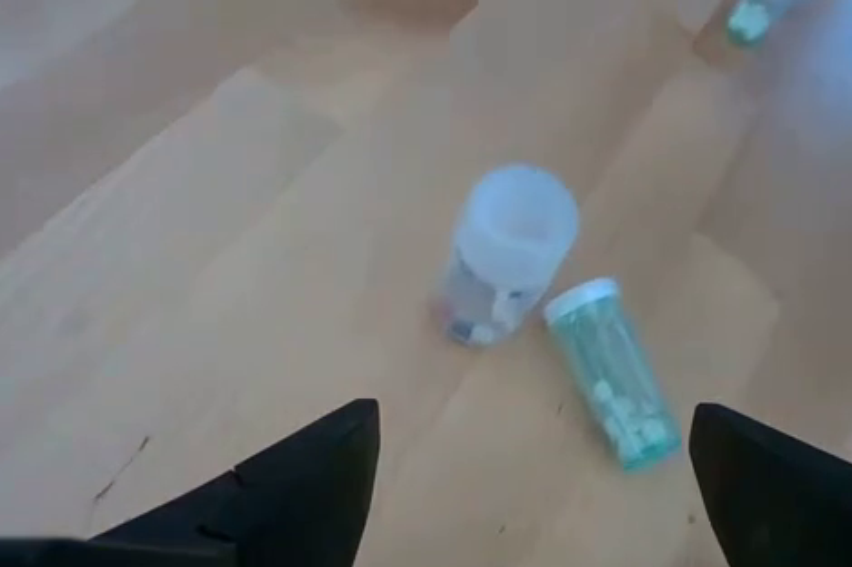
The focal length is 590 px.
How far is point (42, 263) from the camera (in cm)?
18.6
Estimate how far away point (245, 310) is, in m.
0.196
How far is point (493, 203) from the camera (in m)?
0.160
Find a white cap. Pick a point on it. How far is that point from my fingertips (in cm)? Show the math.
Where the fingertips would meet: at (538, 434), depth ≈ 11.0 cm
White cap: at (512, 254), depth ≈ 15.9 cm
Forward = object depth − fingertip depth = 15.9 − 11.0 = 4.9 cm
Right of the fingertips ≈ -0.3 cm
Down from the fingertips ≈ -4.0 cm
Straight-line distance = √(forward² + right² + down²) = √(4.9² + (-0.3)² + (-4.0)²) = 6.3 cm
